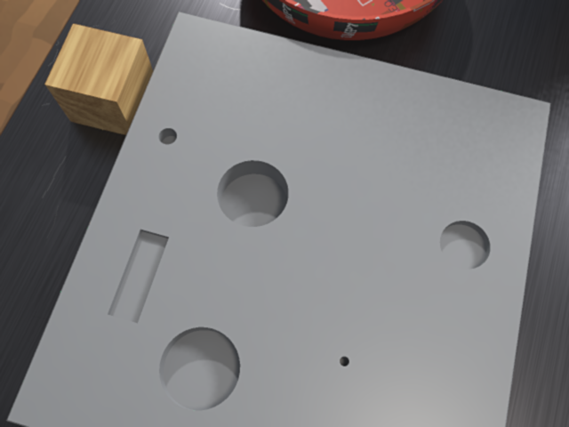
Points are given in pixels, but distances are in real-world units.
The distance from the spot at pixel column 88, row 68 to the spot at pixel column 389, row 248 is 0.170 m.
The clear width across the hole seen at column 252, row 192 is 0.034 m.
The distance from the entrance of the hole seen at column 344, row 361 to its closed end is 0.009 m.
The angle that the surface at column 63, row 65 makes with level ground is 0°.
